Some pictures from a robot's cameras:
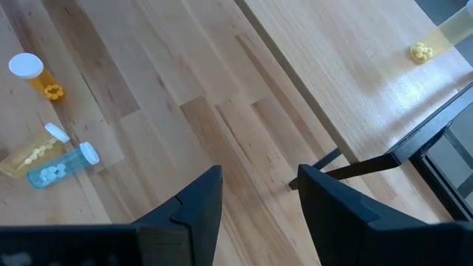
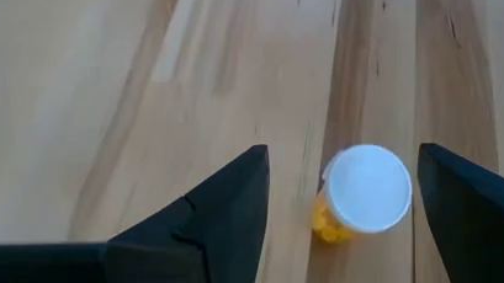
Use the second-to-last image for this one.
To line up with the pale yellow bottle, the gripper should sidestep left.
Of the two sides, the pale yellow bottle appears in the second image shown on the right.
